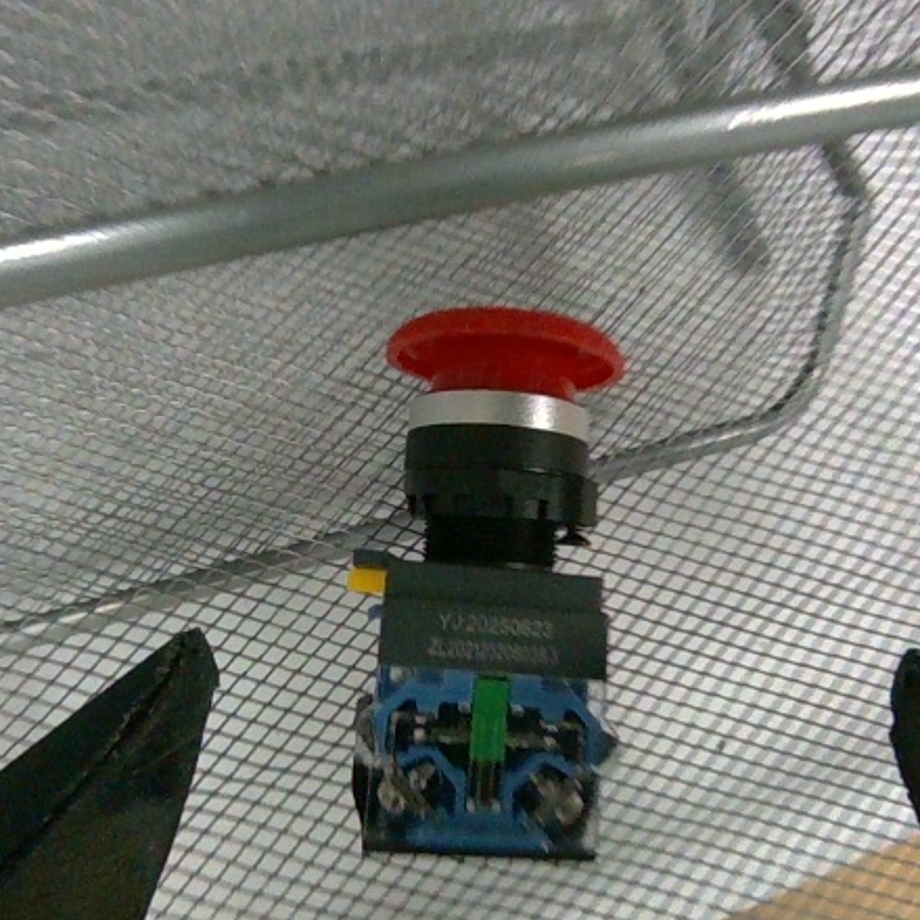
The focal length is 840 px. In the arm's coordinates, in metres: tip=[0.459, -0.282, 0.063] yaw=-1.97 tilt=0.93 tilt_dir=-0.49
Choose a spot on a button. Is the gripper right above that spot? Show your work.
Button: at (490, 582)
Spot straight below the gripper: (522, 654)
Gap right in the image ≈ -0.005 m
Gap up in the image ≈ 0.009 m
Image right, in the arm's axes = (cos(yaw), sin(yaw)) = (cos(-1.97), sin(-1.97)) = (-0.389, -0.921)
Image up, in the arm's axes = (-sin(yaw), cos(yaw)) = (0.921, -0.389)
Move = gap right × image right + gap up × image up = -0.005 × (-0.389, -0.921) + 0.009 × (0.921, -0.389) = (0.010, 0.001) m
Goal = tip + move = (0.459, -0.282) + (0.010, 0.001) = (0.469, -0.281) m
Distance to move = √(0.010² + 0.001²) = 0.010 m
Lined up (within 0.02 m)? 0.010 < 0.02, so yes
